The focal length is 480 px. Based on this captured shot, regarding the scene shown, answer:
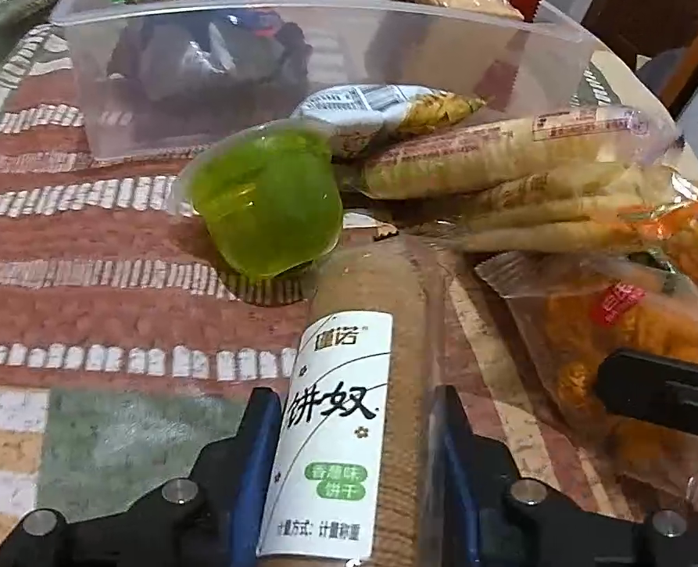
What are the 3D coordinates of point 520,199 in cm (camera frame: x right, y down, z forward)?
(5.2, -2.5, 13.6)

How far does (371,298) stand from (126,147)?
139 mm

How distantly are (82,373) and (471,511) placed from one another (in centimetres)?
10.9

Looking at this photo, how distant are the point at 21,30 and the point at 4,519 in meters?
0.281

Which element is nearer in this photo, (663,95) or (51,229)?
(51,229)

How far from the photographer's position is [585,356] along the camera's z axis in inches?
4.79

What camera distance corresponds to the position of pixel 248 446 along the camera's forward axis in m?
0.091

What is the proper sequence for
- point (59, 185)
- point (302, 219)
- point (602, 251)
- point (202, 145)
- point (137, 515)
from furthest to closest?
point (202, 145) → point (59, 185) → point (302, 219) → point (602, 251) → point (137, 515)

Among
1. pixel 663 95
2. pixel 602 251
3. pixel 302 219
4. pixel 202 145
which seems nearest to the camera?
pixel 602 251

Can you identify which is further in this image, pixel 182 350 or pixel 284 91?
pixel 284 91

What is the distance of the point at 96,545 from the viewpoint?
0.063 m

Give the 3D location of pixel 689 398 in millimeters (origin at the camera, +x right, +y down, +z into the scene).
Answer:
(84, 29, 95)

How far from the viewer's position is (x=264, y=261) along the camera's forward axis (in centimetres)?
14.5

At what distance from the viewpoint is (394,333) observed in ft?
0.362

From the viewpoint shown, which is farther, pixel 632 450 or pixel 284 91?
pixel 284 91

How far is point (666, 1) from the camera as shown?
4.778ft

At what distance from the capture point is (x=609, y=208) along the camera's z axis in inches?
4.46

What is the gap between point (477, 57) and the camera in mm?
202

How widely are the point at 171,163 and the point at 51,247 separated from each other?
6.4 centimetres

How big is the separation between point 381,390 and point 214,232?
0.078 meters

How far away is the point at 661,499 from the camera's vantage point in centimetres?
12.6

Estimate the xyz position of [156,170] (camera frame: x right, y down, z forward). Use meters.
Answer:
(-0.080, -0.047, 0.185)

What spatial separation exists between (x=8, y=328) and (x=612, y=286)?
179 mm
